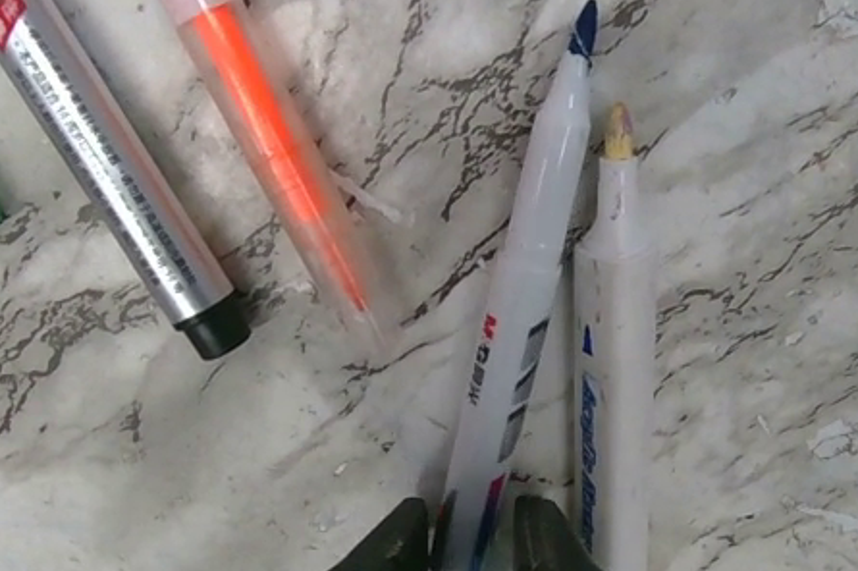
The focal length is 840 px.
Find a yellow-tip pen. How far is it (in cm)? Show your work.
Pixel: (617, 365)
Edge pixels: (572, 350), (653, 351)
Size in the image = √((653 - 572)² + (351 - 350)²) = 81 px
Actual size ≈ 1.3 cm
Depth = focal length × actual size / size in the image = 840 × 1.3 / 81 = 13.5 cm
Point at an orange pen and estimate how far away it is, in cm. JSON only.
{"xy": [267, 112], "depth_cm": 11.5}
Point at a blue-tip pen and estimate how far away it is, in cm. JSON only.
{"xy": [515, 325], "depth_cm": 13.0}
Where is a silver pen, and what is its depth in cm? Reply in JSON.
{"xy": [103, 159], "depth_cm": 11.6}
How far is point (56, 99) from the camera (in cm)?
11.2
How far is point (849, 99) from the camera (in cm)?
12.1
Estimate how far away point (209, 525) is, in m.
0.153
